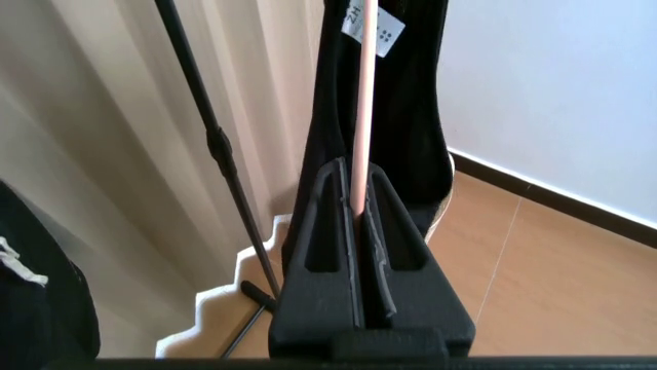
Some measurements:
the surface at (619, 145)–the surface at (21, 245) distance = 1526 millimetres.
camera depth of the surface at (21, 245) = 398 millimetres.
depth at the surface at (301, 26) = 918 millimetres.
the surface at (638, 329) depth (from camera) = 1041 millimetres.
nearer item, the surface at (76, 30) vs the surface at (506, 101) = The surface at (76, 30).
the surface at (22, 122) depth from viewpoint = 520 millimetres.
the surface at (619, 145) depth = 1084 millimetres.
